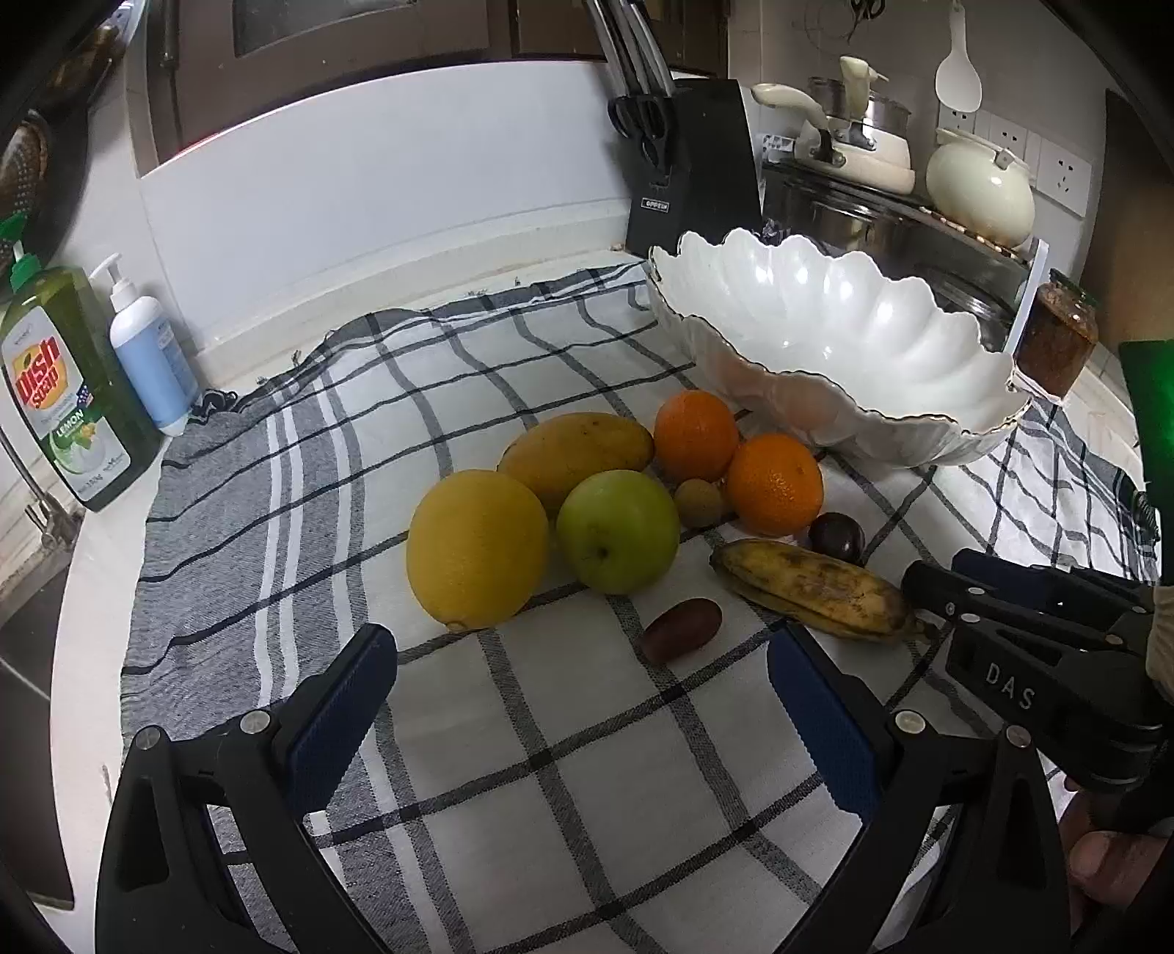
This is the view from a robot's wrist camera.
The green apple at (617, 529), the small reddish fruit at (683, 630): which is bigger in real life?
The green apple
In the frame, is the green apple at (617, 529) to the right or to the left of the rack at (899, 210)?
Left
The knife block at (690, 162) stays where it is. Does the green apple at (617, 529) need to move up or down in the image to get there?
Up
camera-relative depth of the rack at (899, 210) versus the mango at (577, 452): closer or farther?
Farther
Answer right or left: where is the rack at (899, 210) relative to the knife block at (690, 162) in the photo?
Right
To get to the yellow citrus at (478, 558), must the rack at (899, 210) move right or left in the picture?
Left
For the mango at (577, 452) to reach the location of the green apple at (617, 529), what distances along the camera's left/right, up/down and forward/back are needed? Use centimeters. A rough figure will do.
Right 1 centimetre; down 3 centimetres; back 4 centimetres
Is the small reddish fruit at (683, 630) a place that the knife block at (690, 162) reaches by moving closer to the camera or farther from the camera?
Closer
